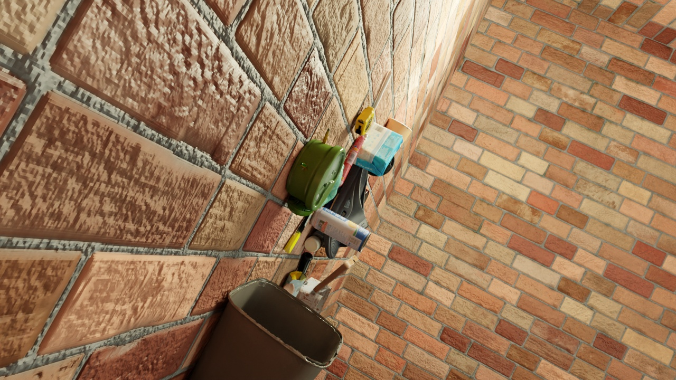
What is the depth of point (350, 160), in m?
1.113
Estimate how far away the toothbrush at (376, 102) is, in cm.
114.3
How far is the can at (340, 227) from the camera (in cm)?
110.7
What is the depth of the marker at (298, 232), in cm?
101.3
